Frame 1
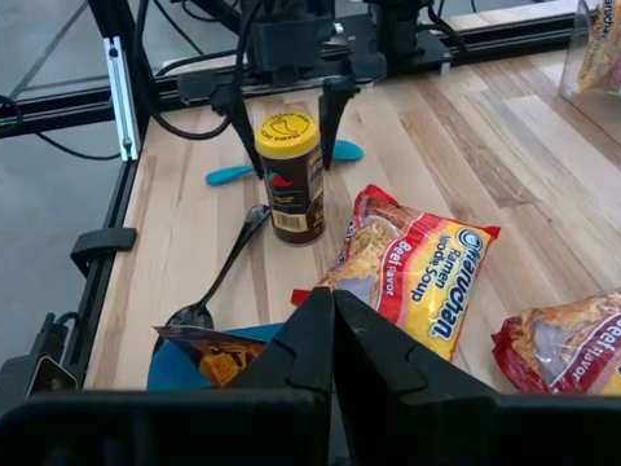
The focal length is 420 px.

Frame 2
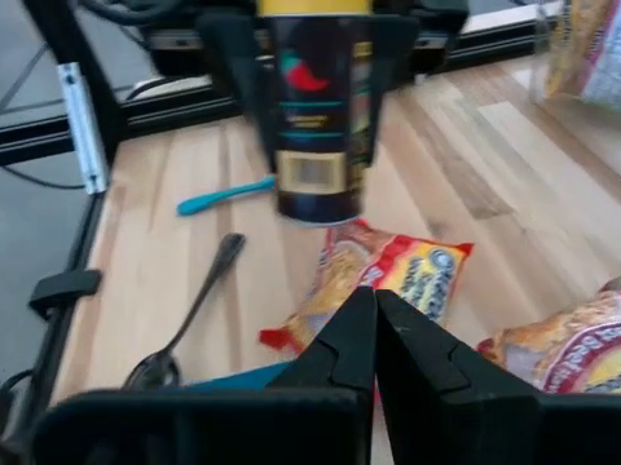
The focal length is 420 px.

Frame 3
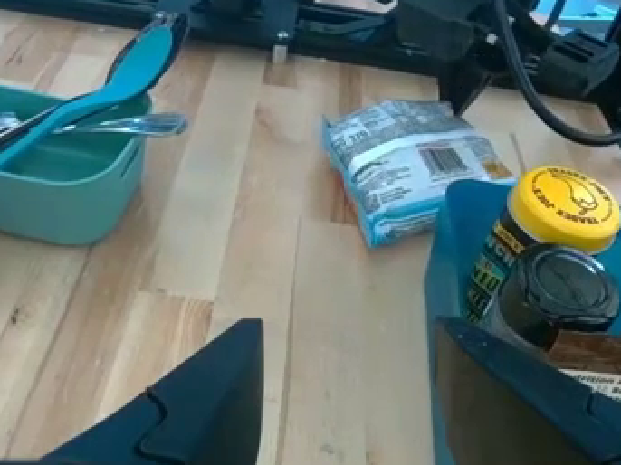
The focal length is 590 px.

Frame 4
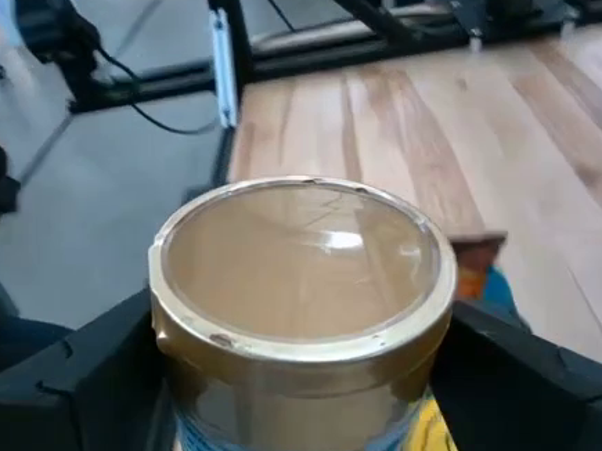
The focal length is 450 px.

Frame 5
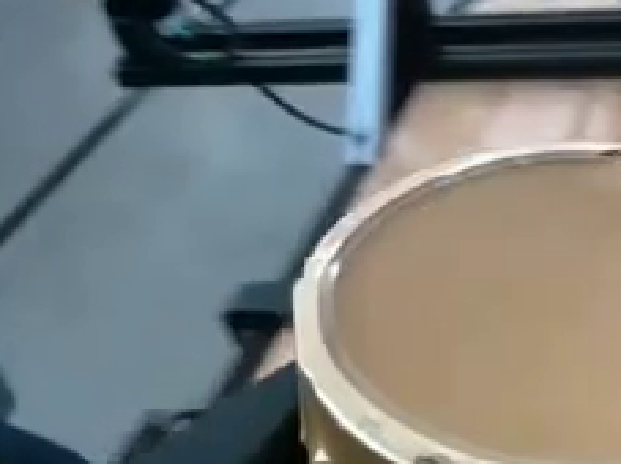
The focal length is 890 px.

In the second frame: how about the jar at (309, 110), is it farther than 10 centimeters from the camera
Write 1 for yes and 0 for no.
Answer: 1
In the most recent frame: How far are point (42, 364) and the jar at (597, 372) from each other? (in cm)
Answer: Around 195.4 centimeters
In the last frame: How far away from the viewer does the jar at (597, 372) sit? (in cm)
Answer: Around 8.0 centimeters
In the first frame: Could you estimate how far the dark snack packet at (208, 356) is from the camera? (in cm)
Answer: Around 21.9 centimeters
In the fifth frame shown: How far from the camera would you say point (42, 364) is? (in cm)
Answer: Around 193.7 centimeters
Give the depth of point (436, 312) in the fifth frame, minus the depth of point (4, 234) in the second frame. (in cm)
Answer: -175.8 centimeters
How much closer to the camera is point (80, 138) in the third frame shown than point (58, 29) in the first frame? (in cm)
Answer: 309.7 centimeters
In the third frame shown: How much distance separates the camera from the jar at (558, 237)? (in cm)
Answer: Around 25.4 centimeters
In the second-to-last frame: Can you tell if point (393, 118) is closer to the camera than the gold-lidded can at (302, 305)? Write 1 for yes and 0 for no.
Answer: 0
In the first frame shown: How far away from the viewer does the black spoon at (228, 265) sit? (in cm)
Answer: Around 36.2 centimeters
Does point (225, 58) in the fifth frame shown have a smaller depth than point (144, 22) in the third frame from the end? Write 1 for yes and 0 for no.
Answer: 0
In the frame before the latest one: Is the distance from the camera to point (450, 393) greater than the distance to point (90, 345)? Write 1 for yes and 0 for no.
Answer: 1
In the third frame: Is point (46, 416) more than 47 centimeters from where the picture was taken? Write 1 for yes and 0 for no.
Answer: 0
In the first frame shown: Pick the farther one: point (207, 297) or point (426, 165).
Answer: Point (426, 165)
